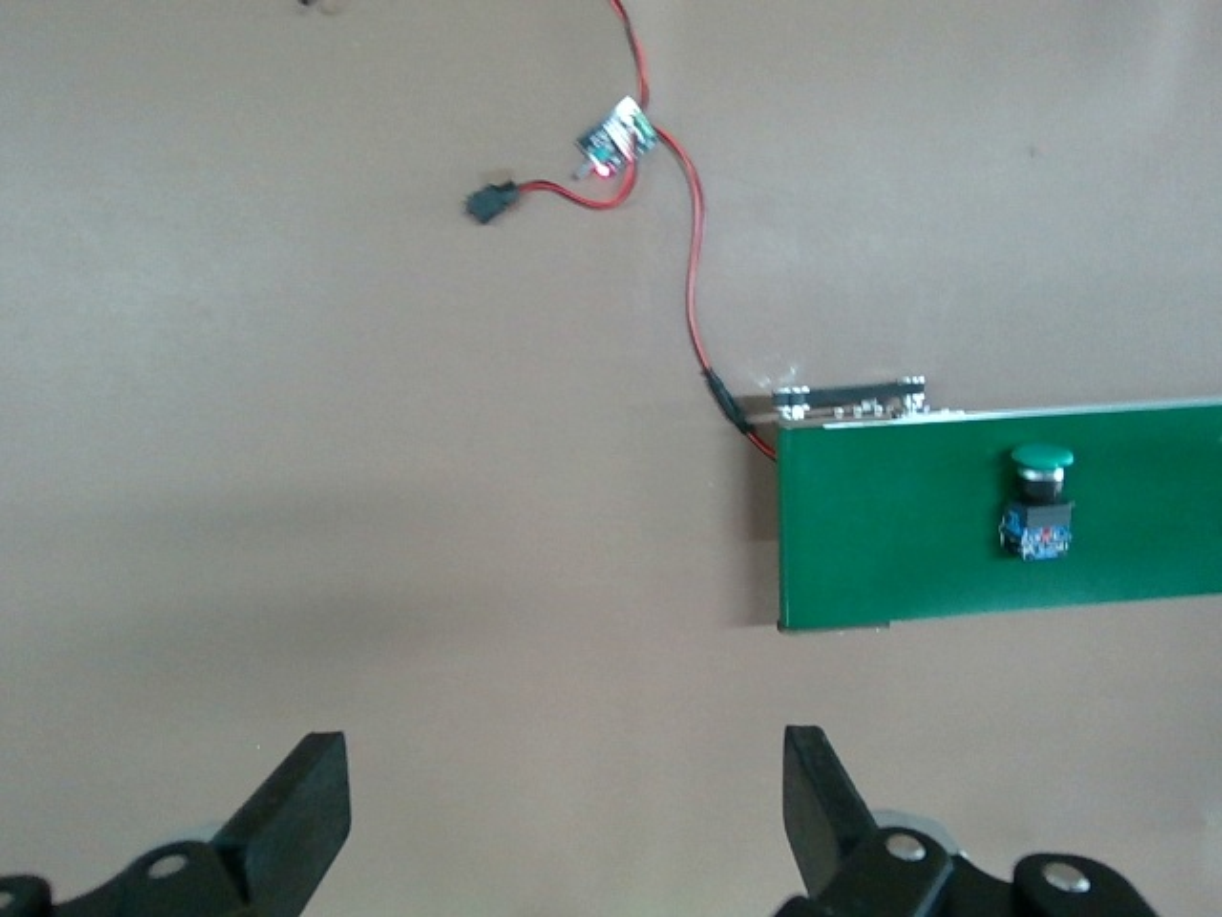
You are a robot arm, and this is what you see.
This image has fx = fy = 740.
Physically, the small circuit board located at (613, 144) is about 56 mm in length.
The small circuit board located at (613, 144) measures 33 mm across.
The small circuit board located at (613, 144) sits 538 mm from the camera.
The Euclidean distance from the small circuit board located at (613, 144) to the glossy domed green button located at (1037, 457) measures 379 mm.
